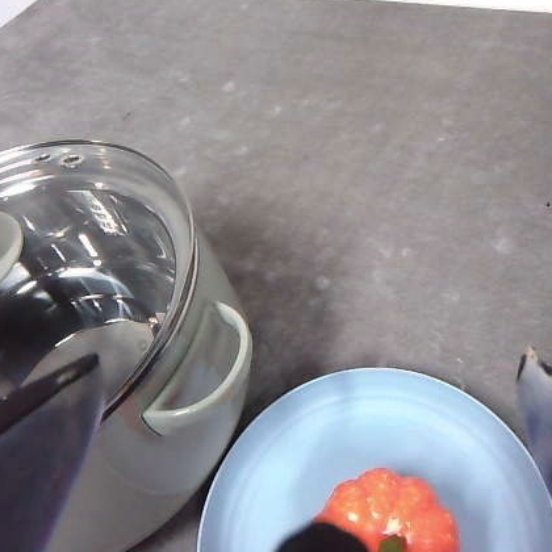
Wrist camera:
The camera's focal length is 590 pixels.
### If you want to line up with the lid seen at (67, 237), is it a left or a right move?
Left

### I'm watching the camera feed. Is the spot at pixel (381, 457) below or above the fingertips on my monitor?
Below

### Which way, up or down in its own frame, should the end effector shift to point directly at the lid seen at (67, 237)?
Down

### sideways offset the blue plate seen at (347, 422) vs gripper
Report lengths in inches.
Right by 0.9 inches

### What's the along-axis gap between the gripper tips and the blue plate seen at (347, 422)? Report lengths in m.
0.211 meters

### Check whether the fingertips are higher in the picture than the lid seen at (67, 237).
No

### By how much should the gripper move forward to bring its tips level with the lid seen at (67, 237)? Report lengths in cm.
29.0 centimeters

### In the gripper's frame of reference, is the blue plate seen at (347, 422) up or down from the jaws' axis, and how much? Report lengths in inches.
Down by 6.8 inches

